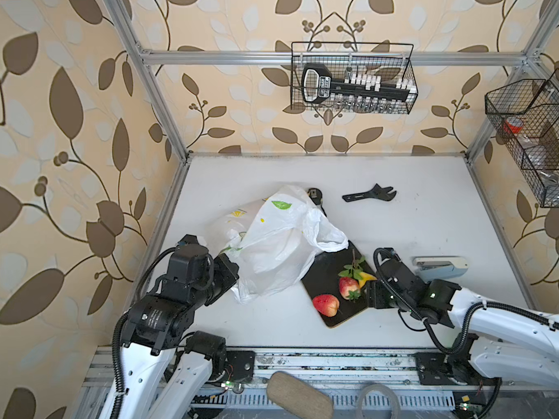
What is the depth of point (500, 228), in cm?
106.7
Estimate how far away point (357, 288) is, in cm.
83.3
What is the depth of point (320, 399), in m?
0.685
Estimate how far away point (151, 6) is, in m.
0.846
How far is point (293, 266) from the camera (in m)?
0.891
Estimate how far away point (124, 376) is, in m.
0.427
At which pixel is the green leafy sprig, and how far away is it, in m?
(354, 269), 0.858 m
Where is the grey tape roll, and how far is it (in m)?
(393, 400), 0.722 m
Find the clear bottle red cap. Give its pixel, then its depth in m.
(548, 178), 0.731 m
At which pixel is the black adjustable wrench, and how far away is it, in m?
(386, 194), 1.095 m
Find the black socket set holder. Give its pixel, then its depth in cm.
(318, 83), 85.5 cm
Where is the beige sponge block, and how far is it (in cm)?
(290, 392), 68.9 cm
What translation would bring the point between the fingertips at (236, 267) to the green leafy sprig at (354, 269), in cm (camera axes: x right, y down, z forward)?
30.3, 4.3, 13.3
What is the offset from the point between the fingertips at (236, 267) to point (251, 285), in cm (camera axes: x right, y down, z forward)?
2.4, 6.0, 5.4
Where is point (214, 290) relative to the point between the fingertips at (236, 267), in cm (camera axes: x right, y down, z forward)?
-1.1, 0.9, -13.5
